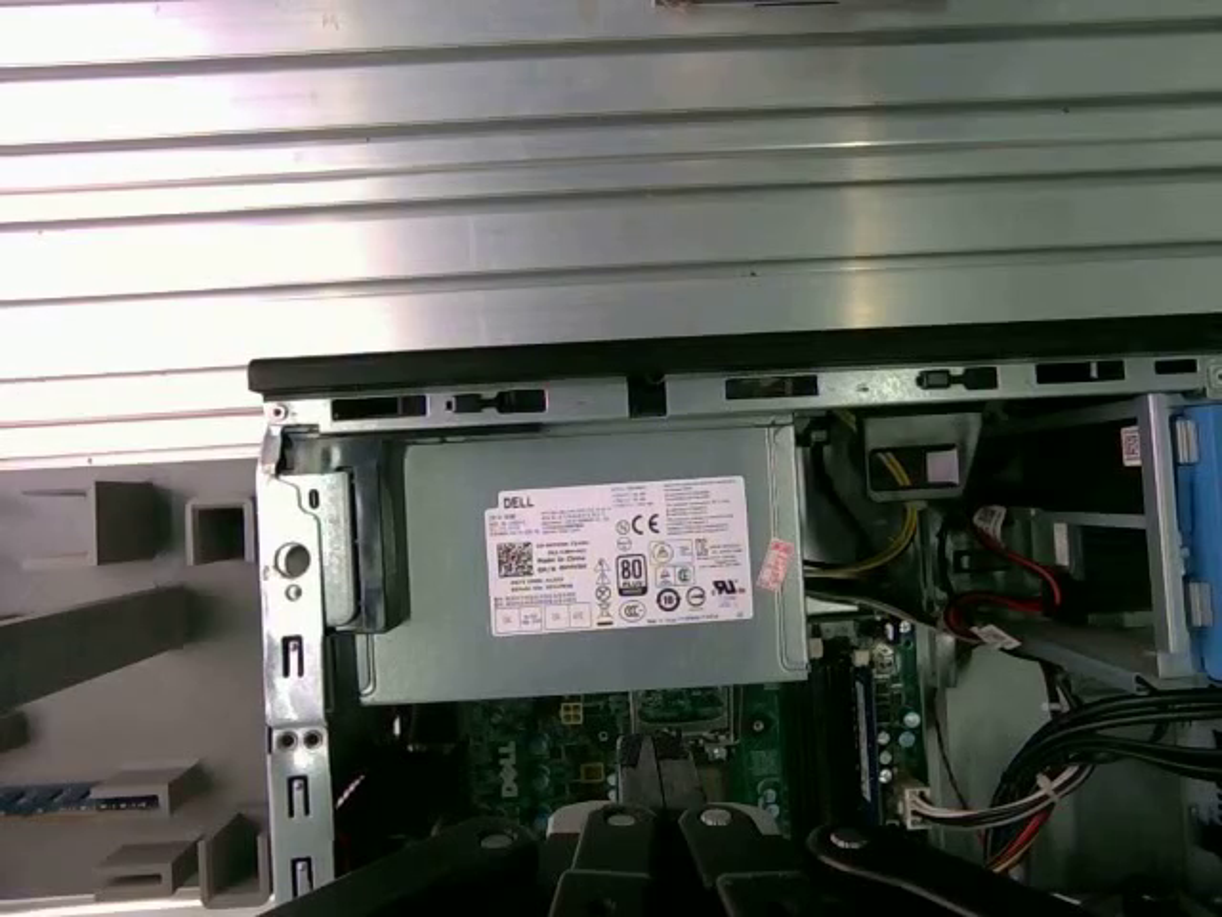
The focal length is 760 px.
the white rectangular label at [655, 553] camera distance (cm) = 22.3
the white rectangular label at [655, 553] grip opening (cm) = 4.2
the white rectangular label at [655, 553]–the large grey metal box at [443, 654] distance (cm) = 6.9
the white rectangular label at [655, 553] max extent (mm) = 78
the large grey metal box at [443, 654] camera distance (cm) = 22.1
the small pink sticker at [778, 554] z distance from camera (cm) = 22.4
